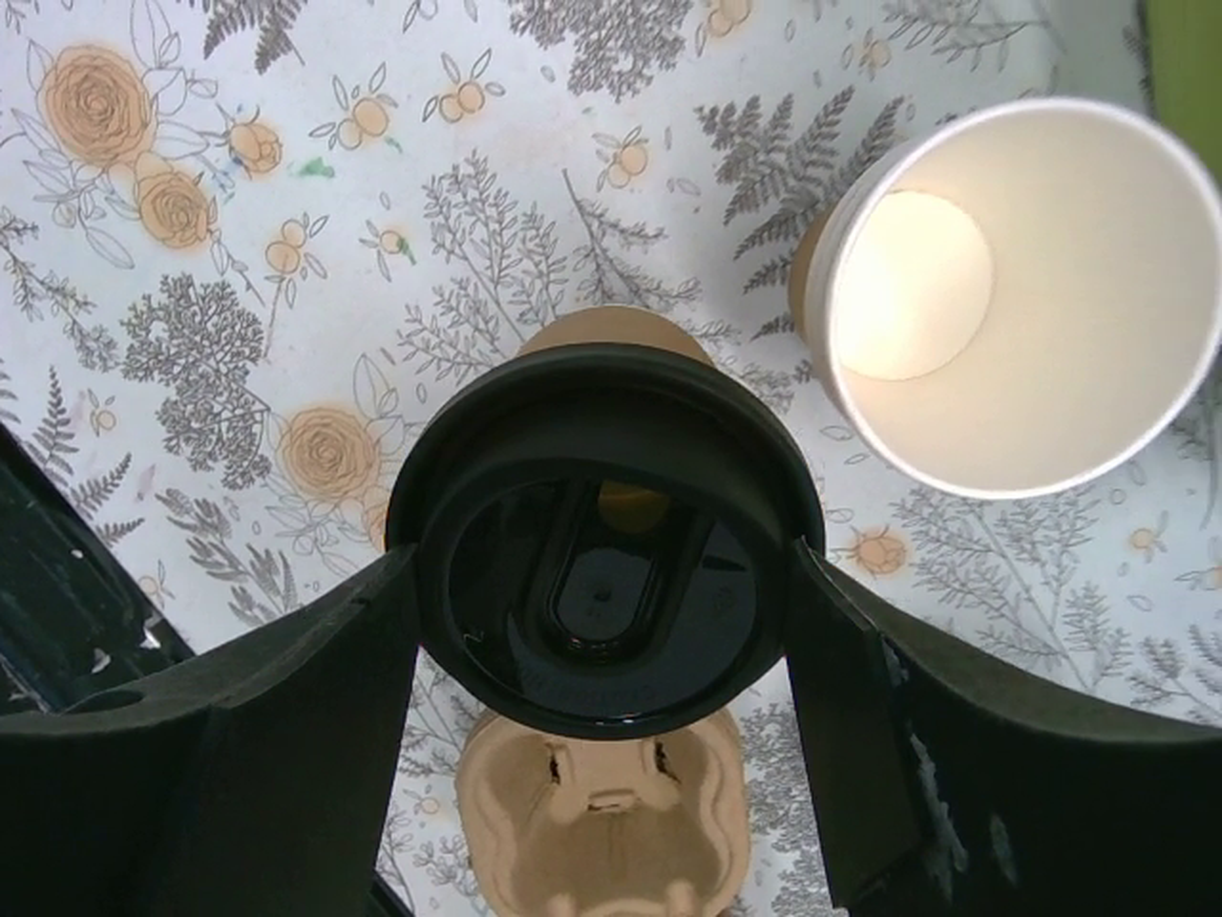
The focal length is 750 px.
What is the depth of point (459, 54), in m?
0.259
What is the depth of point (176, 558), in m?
0.316
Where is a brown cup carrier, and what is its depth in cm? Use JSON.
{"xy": [583, 830], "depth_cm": 31.4}
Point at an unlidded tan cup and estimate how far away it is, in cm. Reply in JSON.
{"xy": [1007, 295], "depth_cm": 23.7}
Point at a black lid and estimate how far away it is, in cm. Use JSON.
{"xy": [604, 501], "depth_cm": 13.6}
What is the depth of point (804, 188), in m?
0.268
